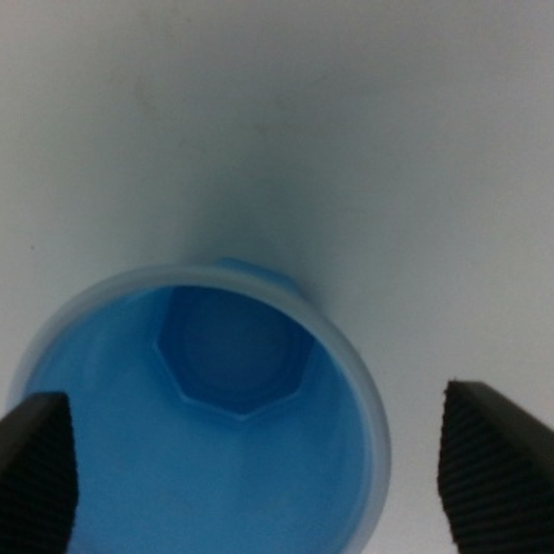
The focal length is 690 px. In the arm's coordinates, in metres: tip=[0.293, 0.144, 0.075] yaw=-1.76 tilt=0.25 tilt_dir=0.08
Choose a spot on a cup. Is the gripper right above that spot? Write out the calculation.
Cup: at (200, 414)
Where the gripper would land: (271, 368)
Error right in the picture ≈ -0.019 m
Error up in the picture ≈ -0.013 m
Picture right, in the arm's axes = (cos(yaw), sin(yaw)) = (cos(-1.76), sin(-1.76)) = (-0.188, -0.982)
Picture up, in the arm's axes = (-sin(yaw), cos(yaw)) = (0.982, -0.188)
Move = error right × picture right + error up × picture up = -0.019 × (-0.188, -0.982) + (-0.013) × (0.982, -0.188) = (-0.009, 0.021) m
Goal = tip + move = (0.293, 0.144) + (-0.009, 0.021) = (0.284, 0.165) m
Length of the move = √((-0.009)² + 0.021²) = 0.023 m
Lined up (within 0.02 m)? 0.023 ≥ 0.02, so no
